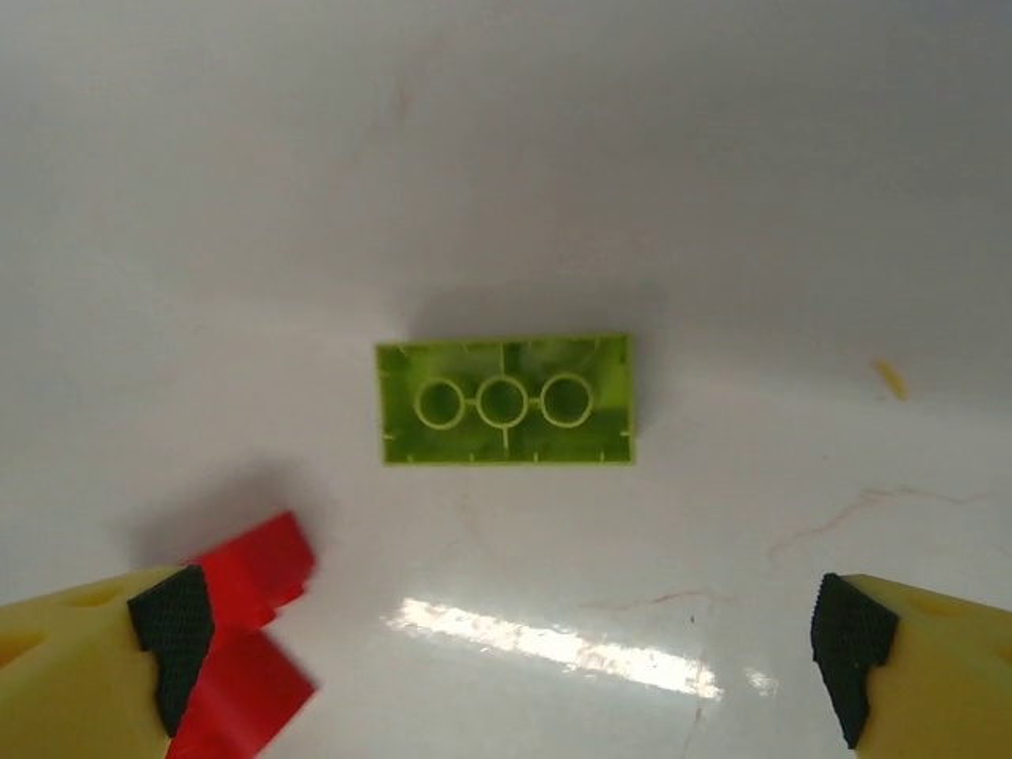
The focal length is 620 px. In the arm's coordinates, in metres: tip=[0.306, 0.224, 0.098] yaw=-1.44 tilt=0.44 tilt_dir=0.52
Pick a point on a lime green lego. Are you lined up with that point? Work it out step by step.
Lime green lego: pixel (543, 399)
Going straight down, the gripper lands at: (561, 484)
Gap right in the image: about -0.003 m
Gap up in the image: about 0.026 m
Image right, in the arm's axes = (cos(yaw), sin(yaw)) = (cos(-1.44), sin(-1.44)) = (0.130, -0.991)
Image up, in the arm's axes = (-sin(yaw), cos(yaw)) = (0.991, 0.130)
Move = gap right * image right + gap up * image up = -0.003 * (0.130, -0.991) + 0.026 * (0.991, 0.130) = (0.025, 0.006) m
Target = tip + move = (0.306, 0.224) + (0.025, 0.006) = (0.331, 0.230) m
Length of the move = sqrt(0.025^2 + 0.006^2) = 0.026 m
Lined up (within 0.02 m)? 0.026 >= 0.02, so no
